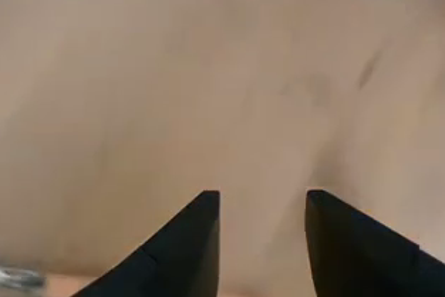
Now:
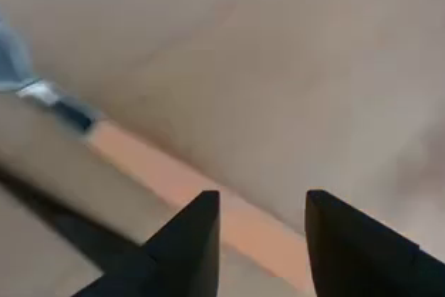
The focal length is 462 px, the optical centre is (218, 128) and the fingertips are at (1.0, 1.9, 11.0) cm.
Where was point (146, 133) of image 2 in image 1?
[85, 270]
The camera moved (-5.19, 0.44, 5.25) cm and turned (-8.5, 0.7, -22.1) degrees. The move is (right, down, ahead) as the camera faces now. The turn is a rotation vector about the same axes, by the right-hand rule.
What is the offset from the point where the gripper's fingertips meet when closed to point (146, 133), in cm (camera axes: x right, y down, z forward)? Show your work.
Match in image 1: (85, 270)
Lens distortion: small
Without the rotation = (85, 270) rotated by (8.5, -0.7, 22.1) degrees = (52, 140)
Disparity in x = 52 - 146 = -94 px
Pixels from centre = 52 - 218 = -166 px
Depth = (focal length * move right - pixels from centre * move ahead) / disparity = (462 * (-5.19) - (-166) * 5.25) / (-94) = (-2397.78 - (-871.5)) / (-94) = -1526.28 / (-94) = 16.2 cm
Right of the camera = (x - centre x) * depth / focal length = (146 - 218) * 16.2 / 462 = -2.5 cm
Down from the camera = (y - centre y) * depth / focal length = (133 - 128) * 16.2 / 462 = 0.2 cm
From the fingertips = (right, down, depth) - fingertips = (-2.5, 0.2, 16.2) - (1.0, 1.9, 11.0) = (-3.5, -1.7, 5.2) cm
If I closed now, would that point be between the fingertips? no
